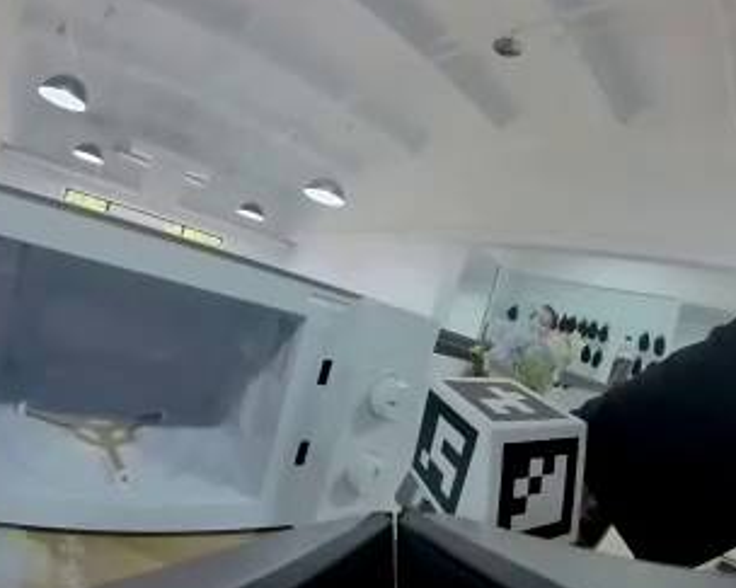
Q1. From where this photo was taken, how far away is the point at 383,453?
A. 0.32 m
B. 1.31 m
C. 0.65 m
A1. A. 0.32 m

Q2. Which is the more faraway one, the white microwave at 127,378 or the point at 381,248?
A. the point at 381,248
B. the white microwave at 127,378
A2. A. the point at 381,248

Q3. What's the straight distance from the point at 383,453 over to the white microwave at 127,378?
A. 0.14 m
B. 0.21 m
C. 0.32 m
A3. C. 0.32 m

